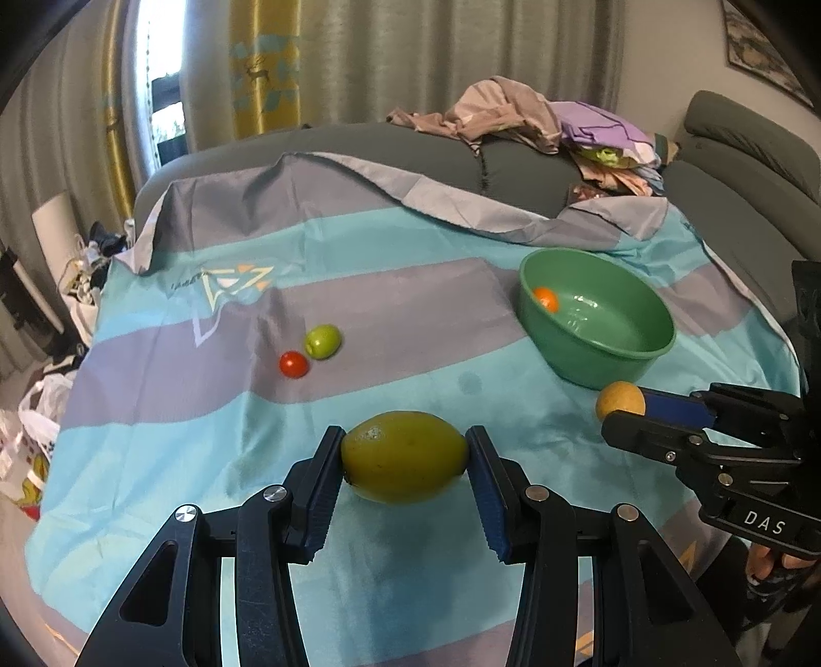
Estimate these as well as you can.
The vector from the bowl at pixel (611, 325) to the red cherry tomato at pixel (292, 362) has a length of 40.6 centimeters.
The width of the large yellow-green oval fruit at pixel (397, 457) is 4.3 centimeters.
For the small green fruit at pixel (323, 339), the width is 4.1 centimeters.
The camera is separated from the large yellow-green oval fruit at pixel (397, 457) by 9.6 centimeters.
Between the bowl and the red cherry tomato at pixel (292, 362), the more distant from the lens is the bowl.
